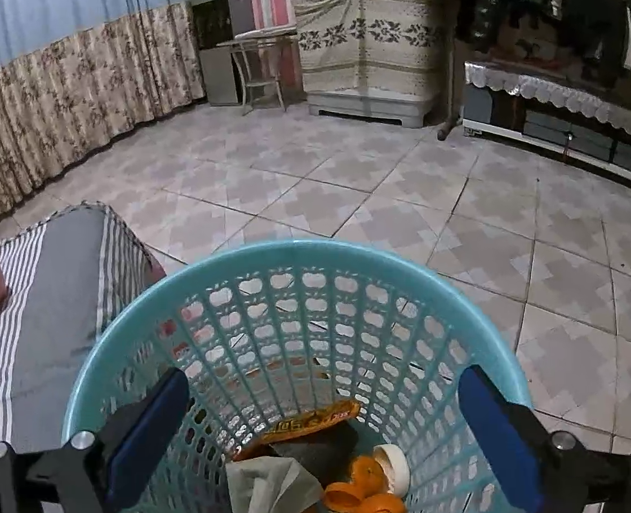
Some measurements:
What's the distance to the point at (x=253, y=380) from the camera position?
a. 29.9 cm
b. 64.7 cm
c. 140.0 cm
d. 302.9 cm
a. 29.9 cm
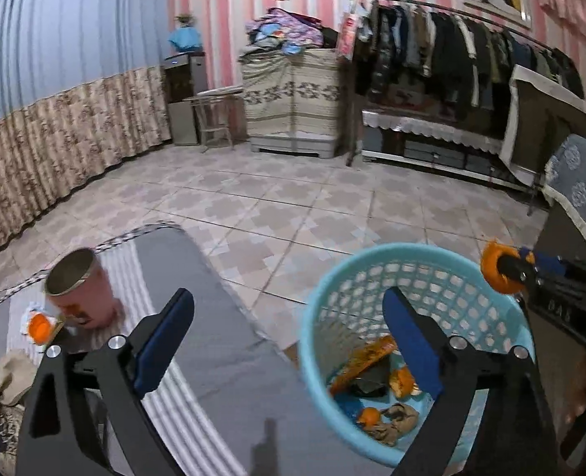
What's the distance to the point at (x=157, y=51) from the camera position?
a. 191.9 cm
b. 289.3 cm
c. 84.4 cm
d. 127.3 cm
a. 191.9 cm
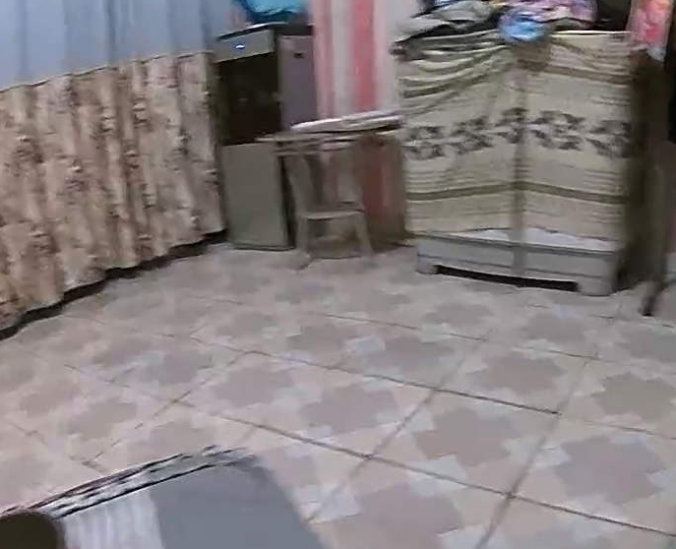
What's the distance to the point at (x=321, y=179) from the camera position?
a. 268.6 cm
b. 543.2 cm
a. 268.6 cm
